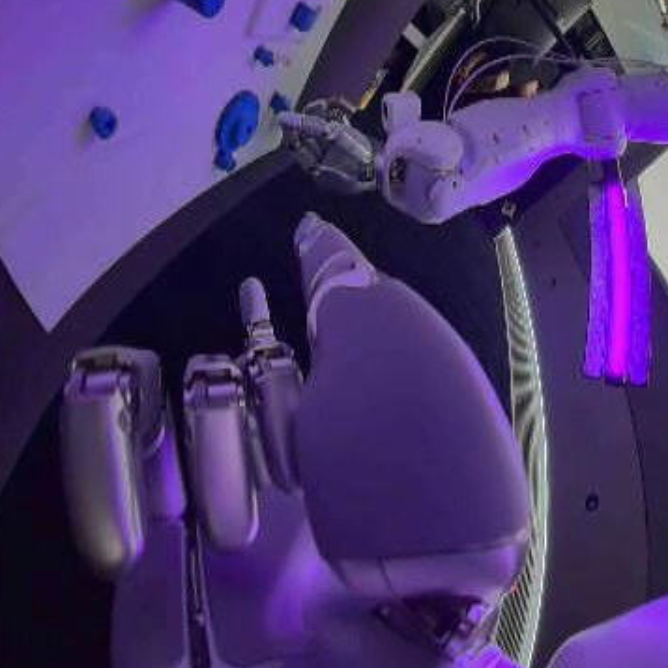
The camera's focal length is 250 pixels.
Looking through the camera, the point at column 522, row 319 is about 159.8 cm away.
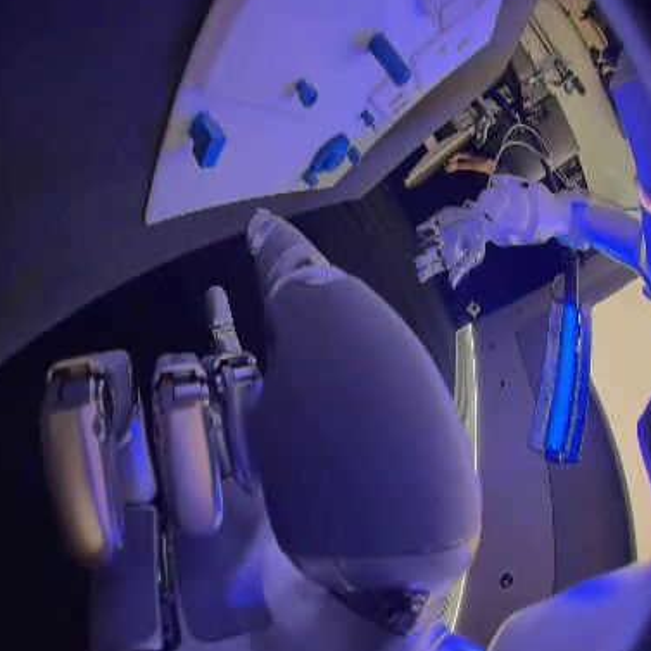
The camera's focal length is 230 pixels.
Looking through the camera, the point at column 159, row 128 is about 10.1 cm away.
